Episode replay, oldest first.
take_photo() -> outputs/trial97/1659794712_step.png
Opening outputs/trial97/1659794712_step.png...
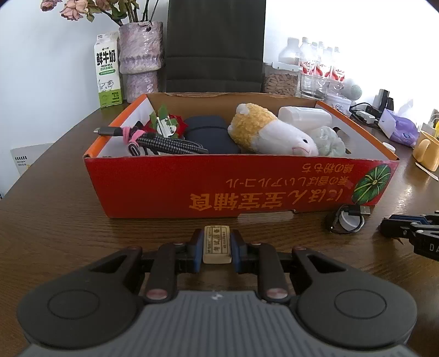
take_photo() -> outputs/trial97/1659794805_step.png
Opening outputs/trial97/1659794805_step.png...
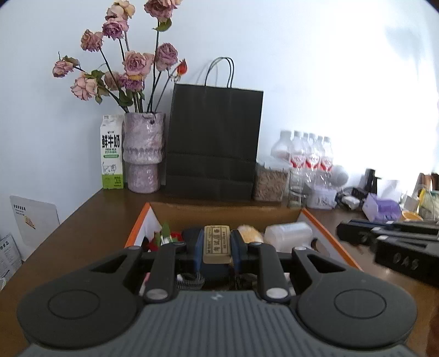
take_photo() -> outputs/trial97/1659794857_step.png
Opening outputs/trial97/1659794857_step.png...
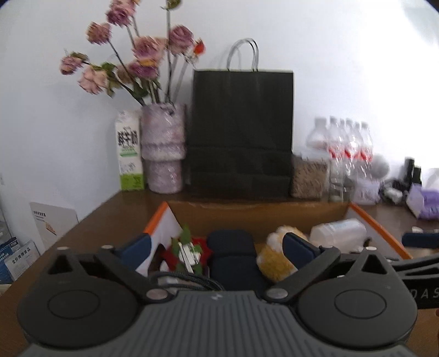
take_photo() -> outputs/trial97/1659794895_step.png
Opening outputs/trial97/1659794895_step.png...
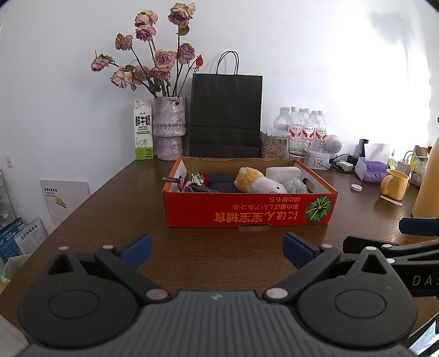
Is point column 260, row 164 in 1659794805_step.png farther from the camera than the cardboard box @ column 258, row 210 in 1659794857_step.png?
yes
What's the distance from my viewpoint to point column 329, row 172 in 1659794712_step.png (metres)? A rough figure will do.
about 0.17 m
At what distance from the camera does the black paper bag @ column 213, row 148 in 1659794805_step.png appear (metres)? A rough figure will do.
about 0.57 m
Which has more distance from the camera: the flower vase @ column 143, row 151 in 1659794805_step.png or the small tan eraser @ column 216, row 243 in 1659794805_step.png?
the flower vase
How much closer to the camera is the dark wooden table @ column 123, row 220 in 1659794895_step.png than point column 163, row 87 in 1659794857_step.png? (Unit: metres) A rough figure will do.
0.12 m
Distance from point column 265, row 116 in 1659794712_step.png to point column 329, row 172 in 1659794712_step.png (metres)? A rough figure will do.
about 0.11 m
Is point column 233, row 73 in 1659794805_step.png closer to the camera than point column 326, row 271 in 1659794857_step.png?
no
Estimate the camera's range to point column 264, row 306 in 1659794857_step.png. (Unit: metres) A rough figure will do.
about 0.05 m
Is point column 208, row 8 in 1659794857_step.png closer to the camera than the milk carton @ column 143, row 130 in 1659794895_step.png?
yes
